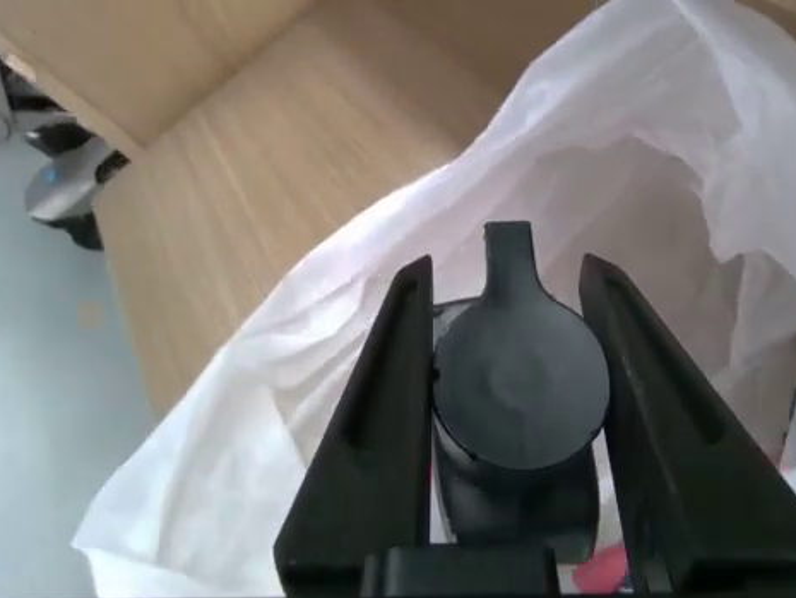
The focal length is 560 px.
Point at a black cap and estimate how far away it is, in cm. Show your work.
Pixel: (522, 386)
Endpoints: (433, 396), (575, 313)
Span in the image = sqrt((575 - 433)**2 + (396 - 313)**2) = 164 px
Physical span ~ 2.8 cm
Depth = focal length * physical span / span in the image = 560 * 2.8 / 164 = 9.6 cm
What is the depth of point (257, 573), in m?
0.24
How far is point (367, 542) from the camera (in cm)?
6.6
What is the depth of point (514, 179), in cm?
23.1
